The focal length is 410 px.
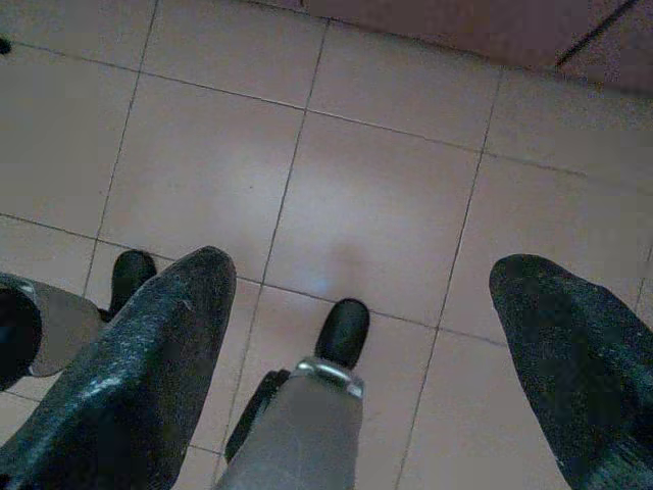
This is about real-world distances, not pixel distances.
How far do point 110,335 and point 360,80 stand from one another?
665 mm

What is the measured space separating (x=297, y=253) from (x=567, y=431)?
0.602 meters

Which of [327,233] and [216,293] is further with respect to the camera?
[327,233]

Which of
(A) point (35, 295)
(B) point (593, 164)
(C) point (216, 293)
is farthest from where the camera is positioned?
(B) point (593, 164)

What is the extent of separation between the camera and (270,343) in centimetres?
66.4

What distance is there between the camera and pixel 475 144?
655 millimetres

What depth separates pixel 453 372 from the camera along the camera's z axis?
653mm

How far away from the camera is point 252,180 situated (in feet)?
2.196

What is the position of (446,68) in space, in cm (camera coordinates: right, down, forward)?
(19.0, -27.3, 65.7)

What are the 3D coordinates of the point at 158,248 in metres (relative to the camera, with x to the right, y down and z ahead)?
(-0.278, 0.015, 0.674)

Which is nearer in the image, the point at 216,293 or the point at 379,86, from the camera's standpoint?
the point at 216,293

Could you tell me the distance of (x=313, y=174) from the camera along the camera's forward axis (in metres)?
0.666

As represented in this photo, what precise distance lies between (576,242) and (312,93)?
0.483m

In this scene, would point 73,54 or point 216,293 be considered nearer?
point 216,293

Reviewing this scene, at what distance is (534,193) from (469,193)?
10.0 cm

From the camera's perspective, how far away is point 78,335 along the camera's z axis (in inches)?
16.04

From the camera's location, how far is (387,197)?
661mm

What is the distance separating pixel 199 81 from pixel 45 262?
396mm

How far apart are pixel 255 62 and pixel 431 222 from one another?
1.264 ft

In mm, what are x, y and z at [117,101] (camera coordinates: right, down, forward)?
(-349, -229, 680)

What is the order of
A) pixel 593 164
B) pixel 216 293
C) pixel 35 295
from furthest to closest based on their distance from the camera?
pixel 593 164 → pixel 35 295 → pixel 216 293

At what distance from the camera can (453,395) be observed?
652 mm

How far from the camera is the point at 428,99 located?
0.658m
